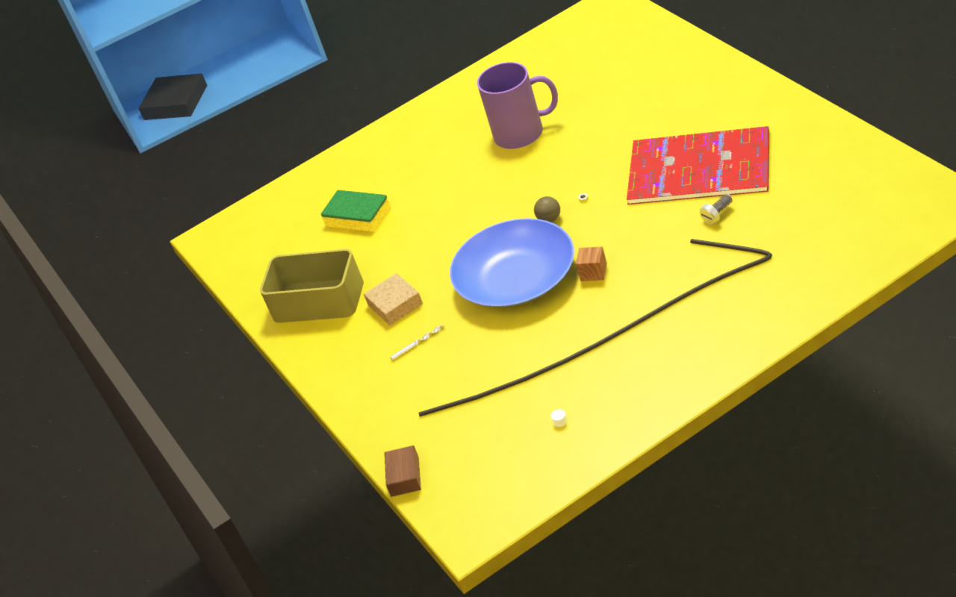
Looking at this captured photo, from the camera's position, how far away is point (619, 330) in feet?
6.77

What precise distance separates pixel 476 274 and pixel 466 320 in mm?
87

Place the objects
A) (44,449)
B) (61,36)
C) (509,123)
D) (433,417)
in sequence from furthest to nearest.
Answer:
1. (61,36)
2. (44,449)
3. (509,123)
4. (433,417)

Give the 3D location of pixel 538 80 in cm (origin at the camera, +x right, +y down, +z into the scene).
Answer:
(9.5, -34.0, 238.3)

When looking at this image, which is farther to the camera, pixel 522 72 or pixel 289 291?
pixel 522 72

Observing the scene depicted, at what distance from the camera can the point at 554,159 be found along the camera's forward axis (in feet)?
7.81

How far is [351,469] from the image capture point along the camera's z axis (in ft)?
9.64

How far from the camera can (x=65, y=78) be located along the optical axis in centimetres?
429.0

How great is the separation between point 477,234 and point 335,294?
22.6cm

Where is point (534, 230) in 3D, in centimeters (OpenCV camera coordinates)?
(8.2, -9.9, 223.5)

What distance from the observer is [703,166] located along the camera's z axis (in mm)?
2262

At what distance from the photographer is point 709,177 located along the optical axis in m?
2.24

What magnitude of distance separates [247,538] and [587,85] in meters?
1.07

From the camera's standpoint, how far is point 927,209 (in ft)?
6.88

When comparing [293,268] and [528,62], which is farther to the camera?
[528,62]

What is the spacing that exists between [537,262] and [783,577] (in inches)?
28.77

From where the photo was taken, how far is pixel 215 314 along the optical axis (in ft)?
11.08
